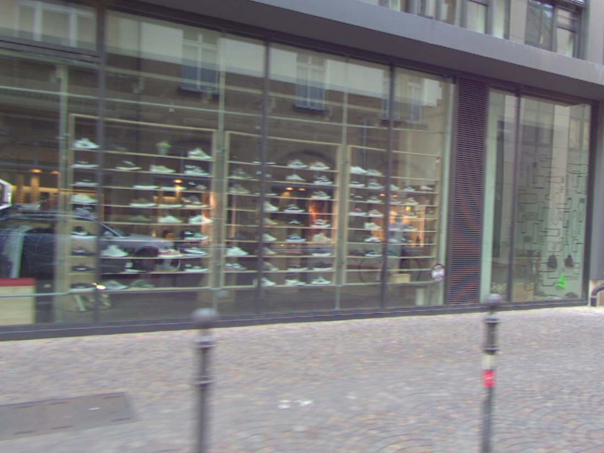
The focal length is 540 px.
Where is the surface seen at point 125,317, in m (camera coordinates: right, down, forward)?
(-2.08, 1.03, 6.45)

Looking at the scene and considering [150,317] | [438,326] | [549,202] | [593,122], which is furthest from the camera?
[549,202]

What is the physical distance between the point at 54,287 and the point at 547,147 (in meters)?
9.67

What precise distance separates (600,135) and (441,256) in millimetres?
4260

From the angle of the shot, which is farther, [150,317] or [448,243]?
[448,243]

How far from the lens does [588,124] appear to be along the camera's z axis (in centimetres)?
1046

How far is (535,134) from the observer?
37.7 feet

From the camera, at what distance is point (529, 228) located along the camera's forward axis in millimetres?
11714

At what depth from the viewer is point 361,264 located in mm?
9953

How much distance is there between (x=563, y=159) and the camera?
1088 centimetres

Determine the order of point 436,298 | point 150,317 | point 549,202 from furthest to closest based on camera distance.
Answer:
1. point 549,202
2. point 436,298
3. point 150,317

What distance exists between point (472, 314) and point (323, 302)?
2.42 m

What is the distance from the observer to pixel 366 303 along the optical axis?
26.7 ft

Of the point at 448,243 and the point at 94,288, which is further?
the point at 448,243

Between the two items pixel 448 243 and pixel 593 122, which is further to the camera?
pixel 593 122

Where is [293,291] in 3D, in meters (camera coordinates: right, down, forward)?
(-0.14, 1.16, 10.11)

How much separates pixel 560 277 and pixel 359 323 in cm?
550

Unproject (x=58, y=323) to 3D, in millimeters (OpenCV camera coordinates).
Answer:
(-2744, 1057, 6194)

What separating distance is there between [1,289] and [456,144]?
6773 millimetres

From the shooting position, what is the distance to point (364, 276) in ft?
32.6

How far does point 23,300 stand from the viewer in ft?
20.5

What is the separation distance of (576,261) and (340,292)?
473 cm

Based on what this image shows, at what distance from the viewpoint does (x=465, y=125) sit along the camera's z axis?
29.3 ft
